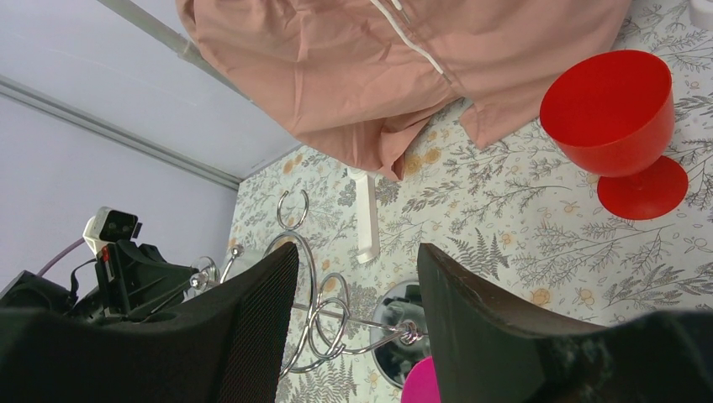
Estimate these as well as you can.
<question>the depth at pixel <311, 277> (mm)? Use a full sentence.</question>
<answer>From where the picture was taken, pixel <311, 277> is about 680mm away.</answer>
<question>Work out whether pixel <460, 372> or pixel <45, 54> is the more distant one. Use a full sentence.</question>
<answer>Seen from the camera, of pixel <460, 372> and pixel <45, 54> the further one is pixel <45, 54>.</answer>
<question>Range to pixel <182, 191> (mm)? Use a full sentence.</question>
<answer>Pixel <182, 191> has a depth from the camera of 971mm.</answer>
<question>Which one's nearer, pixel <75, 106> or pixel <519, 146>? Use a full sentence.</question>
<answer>When pixel <75, 106> and pixel <519, 146> are compared by distance to the camera, the closer is pixel <519, 146>.</answer>
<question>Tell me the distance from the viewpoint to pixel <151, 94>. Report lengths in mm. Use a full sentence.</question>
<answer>From the look of it, pixel <151, 94> is 765mm from the camera.</answer>
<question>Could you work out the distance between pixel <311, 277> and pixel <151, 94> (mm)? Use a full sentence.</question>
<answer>The distance of pixel <311, 277> from pixel <151, 94> is about 517mm.</answer>
